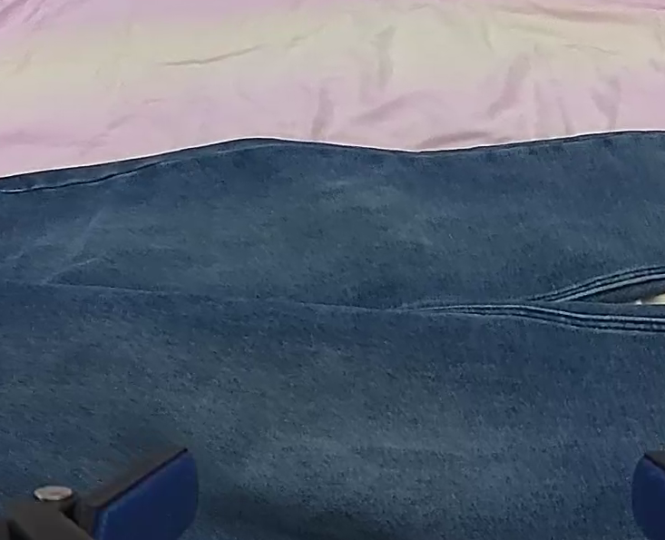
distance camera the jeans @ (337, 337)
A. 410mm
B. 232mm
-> A. 410mm
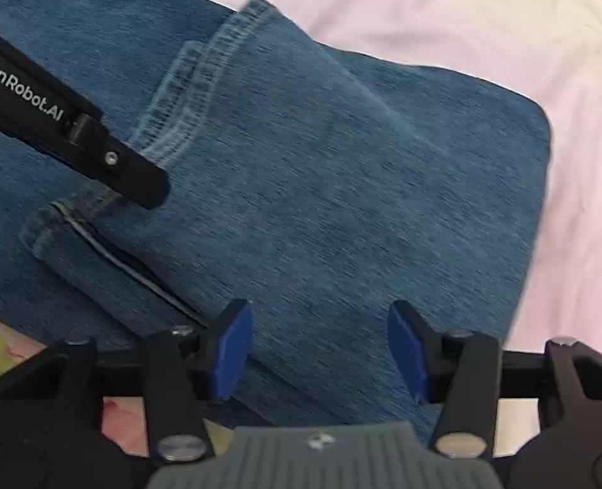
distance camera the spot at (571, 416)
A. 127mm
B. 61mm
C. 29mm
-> B. 61mm
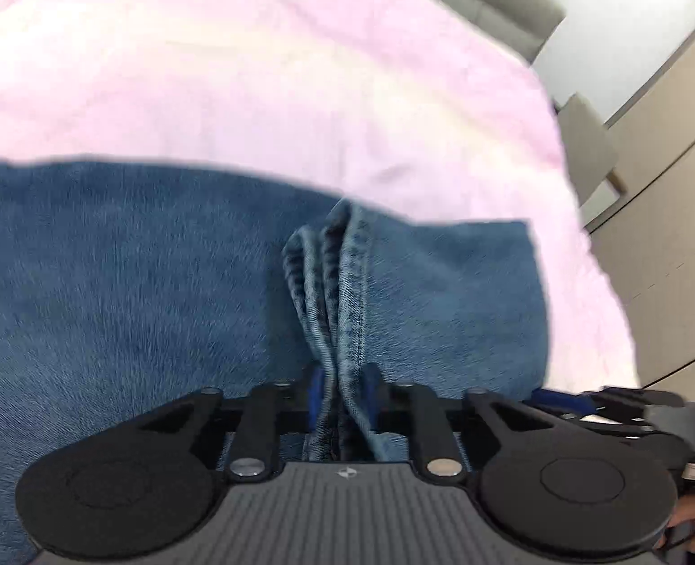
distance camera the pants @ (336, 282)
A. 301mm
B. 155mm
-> B. 155mm
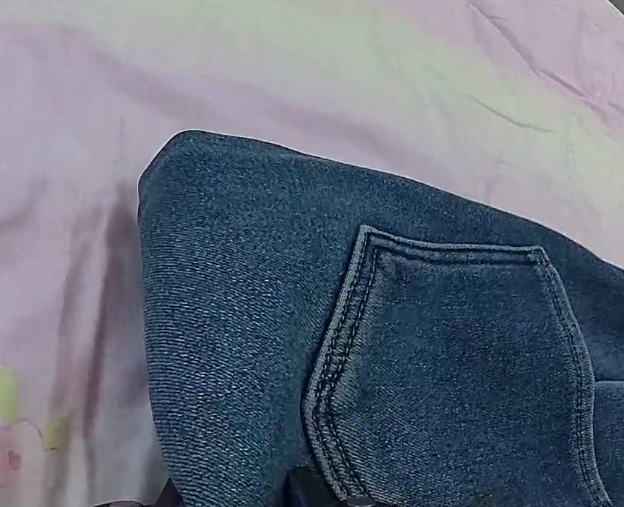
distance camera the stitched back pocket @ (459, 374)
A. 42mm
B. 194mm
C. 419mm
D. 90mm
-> B. 194mm
